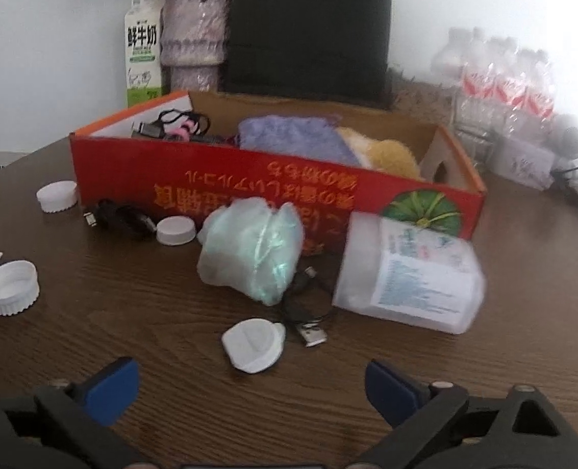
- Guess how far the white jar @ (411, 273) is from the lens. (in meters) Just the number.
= 0.196
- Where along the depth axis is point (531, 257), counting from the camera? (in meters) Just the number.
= 0.313
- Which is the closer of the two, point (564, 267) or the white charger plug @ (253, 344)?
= white charger plug @ (253, 344)
